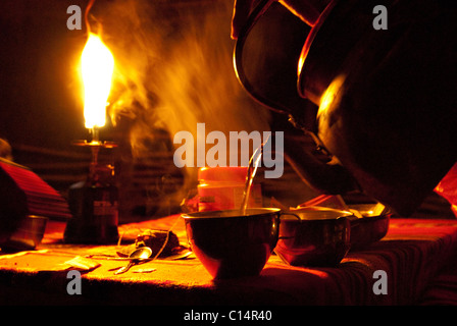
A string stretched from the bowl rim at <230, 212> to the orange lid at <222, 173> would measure 8 inches.
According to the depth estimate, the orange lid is 34 inches from the camera.
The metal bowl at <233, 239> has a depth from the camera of 22 inches.
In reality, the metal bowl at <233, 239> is 4 inches wide.
